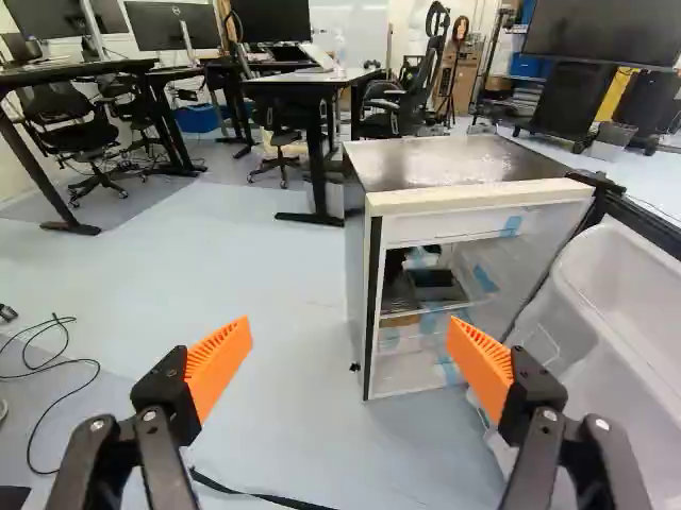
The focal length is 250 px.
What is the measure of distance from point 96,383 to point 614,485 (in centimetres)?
146.9

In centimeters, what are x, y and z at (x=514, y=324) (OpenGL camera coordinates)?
(42.4, -15.1, -65.8)

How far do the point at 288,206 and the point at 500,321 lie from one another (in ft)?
5.744

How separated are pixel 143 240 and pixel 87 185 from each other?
1.416 metres

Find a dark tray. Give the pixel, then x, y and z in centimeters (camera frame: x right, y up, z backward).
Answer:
[435,284], at (26.4, -5.6, -79.4)

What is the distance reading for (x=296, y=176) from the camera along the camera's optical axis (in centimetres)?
254.1

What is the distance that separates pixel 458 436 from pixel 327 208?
56.25 inches

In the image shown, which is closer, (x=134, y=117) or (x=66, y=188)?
(x=66, y=188)

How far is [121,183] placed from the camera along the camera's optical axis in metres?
2.549

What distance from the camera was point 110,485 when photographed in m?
0.092

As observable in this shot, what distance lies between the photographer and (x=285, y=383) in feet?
3.169

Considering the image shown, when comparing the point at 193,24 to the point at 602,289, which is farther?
the point at 193,24

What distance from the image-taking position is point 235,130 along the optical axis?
139.51 inches

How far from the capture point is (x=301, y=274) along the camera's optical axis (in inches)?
56.27

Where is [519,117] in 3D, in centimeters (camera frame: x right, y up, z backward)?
(269.5, 239.4, -401.1)

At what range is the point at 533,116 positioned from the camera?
3.528 meters

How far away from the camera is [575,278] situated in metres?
0.489

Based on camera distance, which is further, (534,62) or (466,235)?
(534,62)
